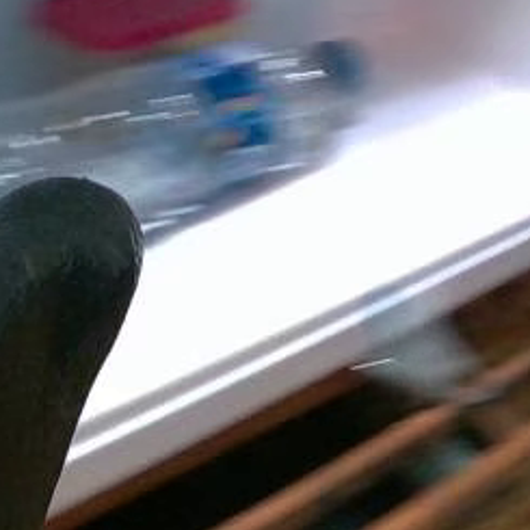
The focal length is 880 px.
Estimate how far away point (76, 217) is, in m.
0.088
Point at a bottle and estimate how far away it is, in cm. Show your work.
Location: (193, 128)
Opposite edges: (140, 65), (182, 219)
Size in pixels = √((182 − 140)² + (219 − 65)²) = 160 px
Actual size ≈ 6.6 cm
Depth = focal length × actual size / size in pixels = 880 × 6.6 / 160 = 36.3 cm
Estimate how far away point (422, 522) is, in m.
0.301
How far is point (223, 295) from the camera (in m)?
0.332
